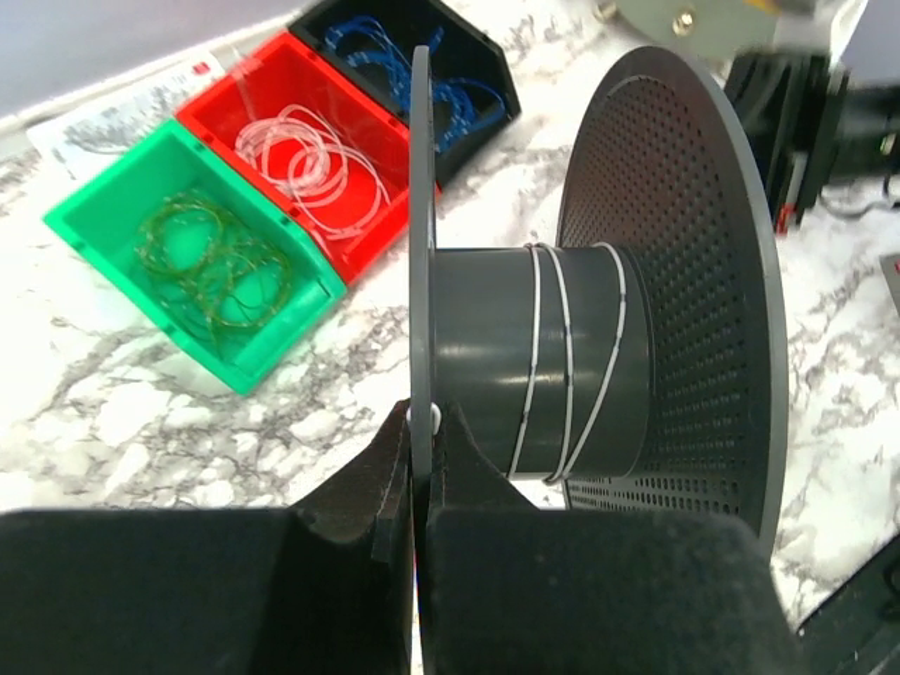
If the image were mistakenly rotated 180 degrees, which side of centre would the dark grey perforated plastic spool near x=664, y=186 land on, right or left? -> Left.
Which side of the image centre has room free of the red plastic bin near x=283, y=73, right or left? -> Right.
